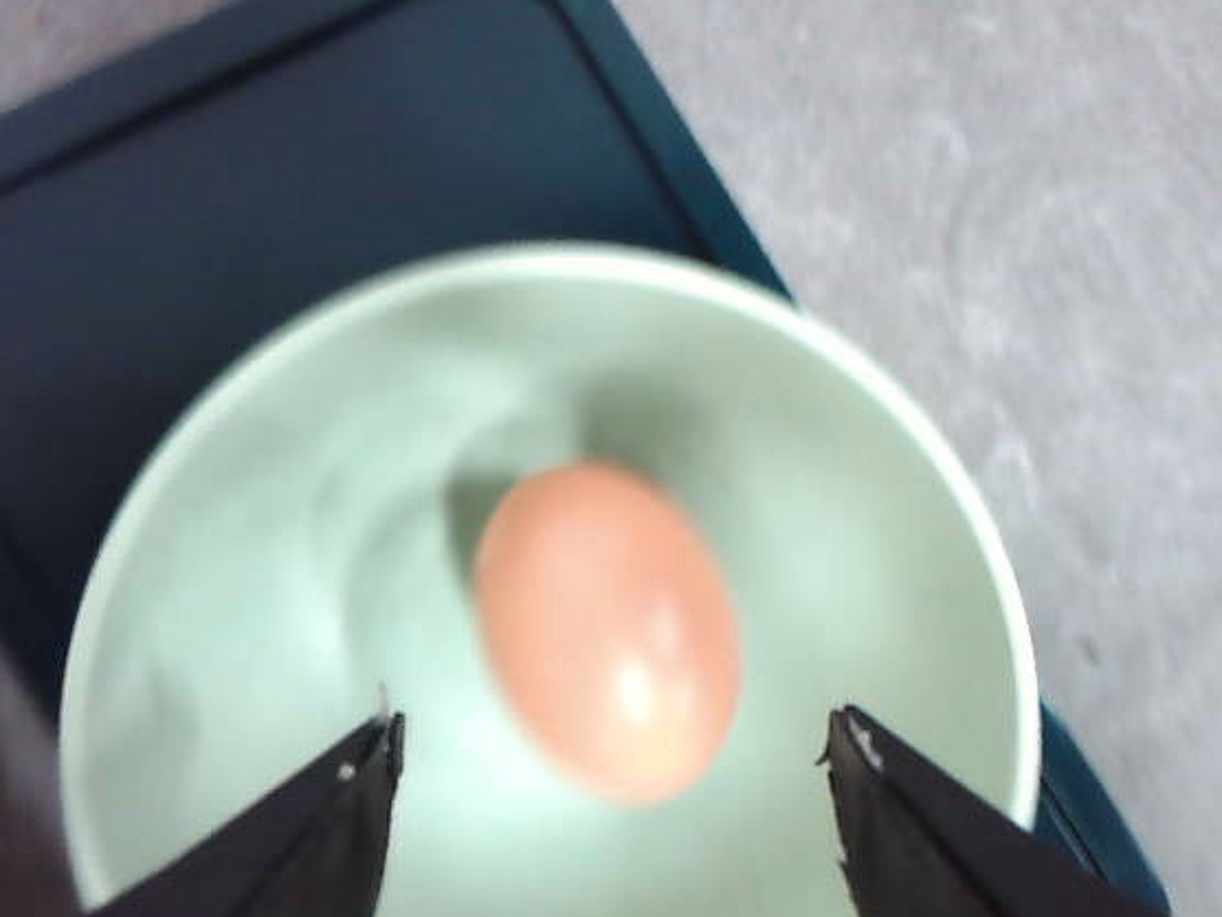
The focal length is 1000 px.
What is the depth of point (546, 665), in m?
0.170
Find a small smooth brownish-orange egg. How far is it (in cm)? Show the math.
Location: (609, 634)
Endpoints: (534, 476), (688, 783)
Span in pixels = √((688 − 534)² + (783 − 476)²) = 343 px
Physical span ≈ 6.0 cm
Depth = focal length × physical span ÷ span in pixels = 1000 × 6.0 ÷ 343 = 17.5 cm
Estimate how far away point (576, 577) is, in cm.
16.8
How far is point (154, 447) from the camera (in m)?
0.192
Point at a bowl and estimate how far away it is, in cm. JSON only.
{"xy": [278, 583], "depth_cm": 16.9}
